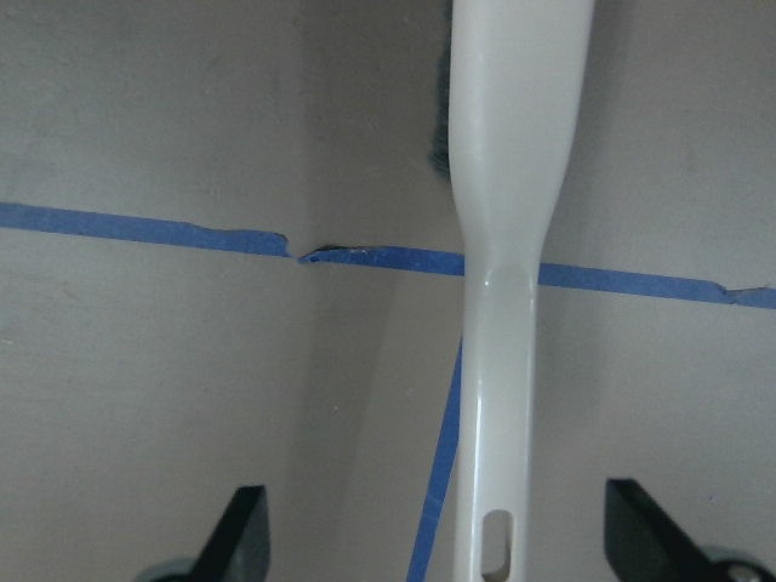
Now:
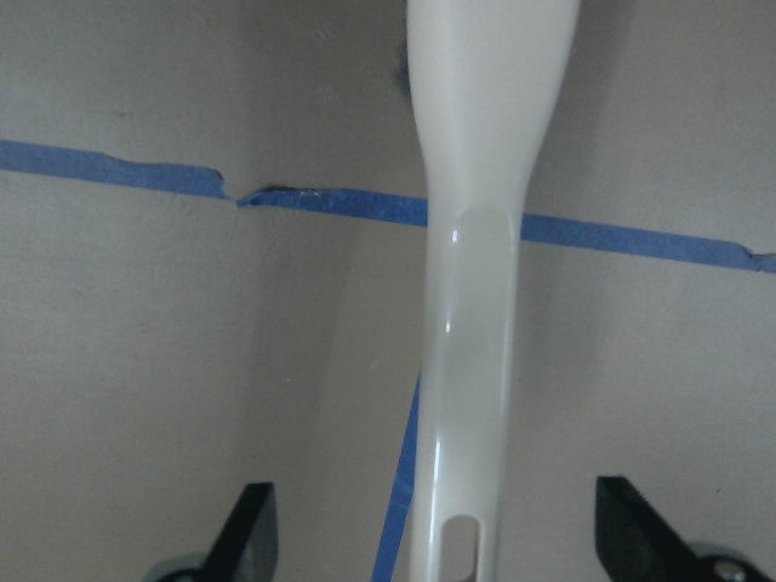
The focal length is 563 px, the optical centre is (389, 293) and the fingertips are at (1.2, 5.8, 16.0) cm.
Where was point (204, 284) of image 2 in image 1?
[267, 328]
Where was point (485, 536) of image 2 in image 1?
[517, 529]
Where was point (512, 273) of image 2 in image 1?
[531, 316]
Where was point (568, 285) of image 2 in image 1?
[572, 320]
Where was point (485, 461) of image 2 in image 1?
[514, 465]
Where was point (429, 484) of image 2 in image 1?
[473, 484]
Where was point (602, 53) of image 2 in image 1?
[594, 135]
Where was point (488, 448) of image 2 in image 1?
[516, 454]
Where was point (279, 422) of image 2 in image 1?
[327, 444]
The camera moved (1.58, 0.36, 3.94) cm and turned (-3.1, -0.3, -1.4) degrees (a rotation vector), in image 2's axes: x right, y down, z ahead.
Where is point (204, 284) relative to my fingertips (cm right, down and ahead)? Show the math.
Same point in image 1: (267, 328)
Lens distortion: small
Without the rotation = (267, 328) rotated by (3.1, 0.3, 1.4) degrees = (270, 295)
Parallax in x = 270 - 204 = 66 px
Pixels from centre = 270 - 389 = -119 px
Depth = (focal length · move right - pixels from centre · move ahead) / parallax = (563 · 1.58 - (-119) · 3.94) / 66 = (889.54 - (-468.86)) / 66 = 1358.4 / 66 = 20.6 cm
Right of the camera = (x - centre x) · depth / focal length = (204 - 389) · 20.6 / 563 = -6.8 cm
Down from the camera = (y - centre y) · depth / focal length = (284 - 293) · 20.6 / 563 = -0.3 cm
Offset = (right, down, depth) - fingertips = (-6.8, -0.3, 20.6) - (1.2, 5.8, 16.0) = (-8.0, -6.1, 4.6) cm
Between the fingers? no
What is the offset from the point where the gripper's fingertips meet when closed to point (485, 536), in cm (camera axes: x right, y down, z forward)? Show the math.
Same point in image 1: (517, 529)
Lens distortion: small
Without the rotation = (517, 529) rotated by (3.1, 0.3, 1.4) degrees = (512, 497)
Parallax in y = 497 - 536 = -39 px
Pixels from centre = 497 - 293 = 204 px
Depth = (focal length · move down - pixels from centre · move ahead) / parallax = (563 · 0.36 - 204 · 3.94) / (-39) = (202.68 - 803.76) / (-39) = -601.08 / (-39) = 15.4 cm
Right of the camera = (x - centre x) · depth / focal length = (485 - 389) · 15.4 / 563 = 2.6 cm
Down from the camera = (y - centre y) · depth / focal length = (536 - 293) · 15.4 / 563 = 6.6 cm
Offset = (right, down, depth) - fingertips = (2.6, 6.6, 15.4) - (1.2, 5.8, 16.0) = (1.4, 0.8, -0.6) cm
Between the fingers? yes
